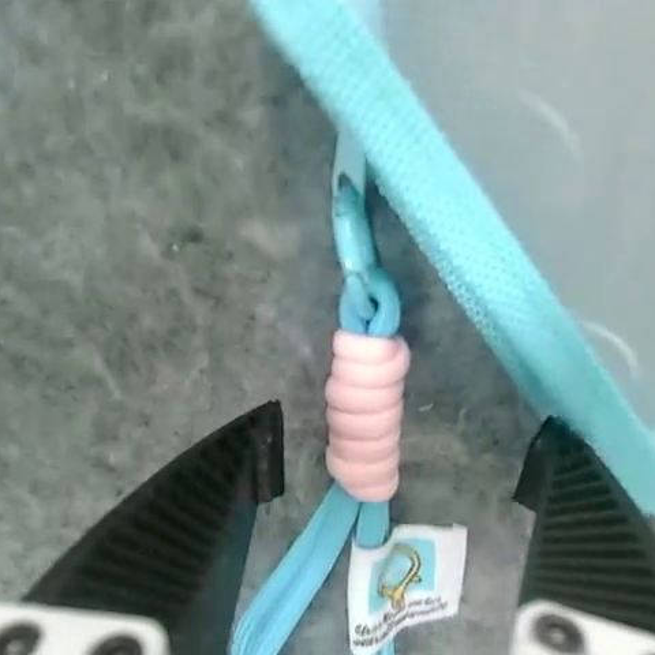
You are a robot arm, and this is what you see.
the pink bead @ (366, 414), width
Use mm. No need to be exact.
15 millimeters.
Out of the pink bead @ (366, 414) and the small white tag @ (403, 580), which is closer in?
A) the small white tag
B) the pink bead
B
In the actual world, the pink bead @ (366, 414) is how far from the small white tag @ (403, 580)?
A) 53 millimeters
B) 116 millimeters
A
